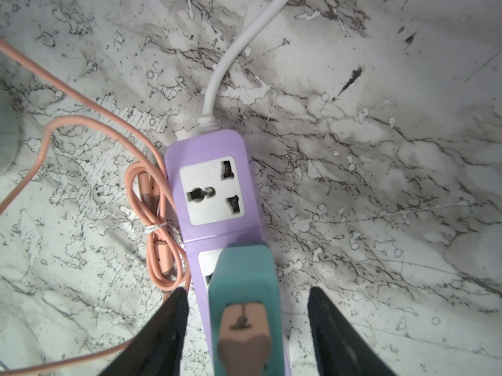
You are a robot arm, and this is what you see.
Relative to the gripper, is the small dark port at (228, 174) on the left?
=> Yes
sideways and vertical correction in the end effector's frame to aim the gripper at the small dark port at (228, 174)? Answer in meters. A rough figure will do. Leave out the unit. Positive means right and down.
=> [-0.01, -0.04]
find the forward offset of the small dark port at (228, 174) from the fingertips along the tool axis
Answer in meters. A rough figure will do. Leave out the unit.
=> 0.04
